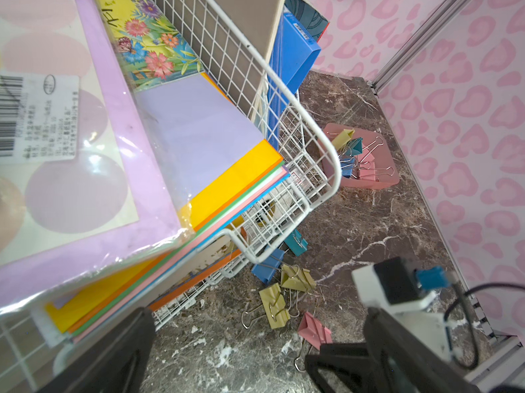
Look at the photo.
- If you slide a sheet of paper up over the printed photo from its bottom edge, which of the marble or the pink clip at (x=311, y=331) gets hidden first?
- The pink clip
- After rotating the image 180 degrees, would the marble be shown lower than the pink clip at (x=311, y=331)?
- Yes
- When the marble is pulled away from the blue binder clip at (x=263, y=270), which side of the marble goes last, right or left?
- Left
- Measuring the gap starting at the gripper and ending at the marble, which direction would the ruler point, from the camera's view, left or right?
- Right
